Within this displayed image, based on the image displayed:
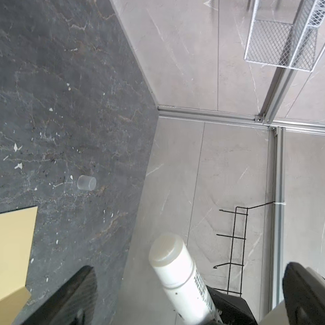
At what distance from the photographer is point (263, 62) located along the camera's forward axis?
1.320ft

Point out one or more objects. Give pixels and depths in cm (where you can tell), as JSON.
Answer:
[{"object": "small clear cap", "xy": [86, 182]}, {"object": "glue stick", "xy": [180, 280], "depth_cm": 13.8}]

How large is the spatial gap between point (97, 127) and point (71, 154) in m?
0.091

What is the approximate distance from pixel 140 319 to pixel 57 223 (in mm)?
508

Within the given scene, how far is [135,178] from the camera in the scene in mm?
736

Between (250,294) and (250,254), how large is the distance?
0.365ft

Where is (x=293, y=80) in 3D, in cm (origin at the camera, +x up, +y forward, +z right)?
(22.1, 59.7, 38.2)

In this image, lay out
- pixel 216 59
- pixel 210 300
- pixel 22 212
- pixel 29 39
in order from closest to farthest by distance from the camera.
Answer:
pixel 210 300 → pixel 29 39 → pixel 22 212 → pixel 216 59

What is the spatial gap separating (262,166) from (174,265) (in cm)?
75.3

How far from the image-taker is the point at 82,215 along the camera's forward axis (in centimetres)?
48.7

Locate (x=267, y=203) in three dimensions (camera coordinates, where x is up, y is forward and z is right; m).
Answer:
(-0.132, 0.752, 0.369)

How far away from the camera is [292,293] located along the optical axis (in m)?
0.084

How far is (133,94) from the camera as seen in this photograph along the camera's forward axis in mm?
634

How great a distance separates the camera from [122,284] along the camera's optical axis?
79.5cm

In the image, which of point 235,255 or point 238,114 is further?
point 238,114

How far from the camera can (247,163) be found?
0.808 meters

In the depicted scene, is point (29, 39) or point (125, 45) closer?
point (29, 39)

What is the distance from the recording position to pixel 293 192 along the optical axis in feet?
2.432
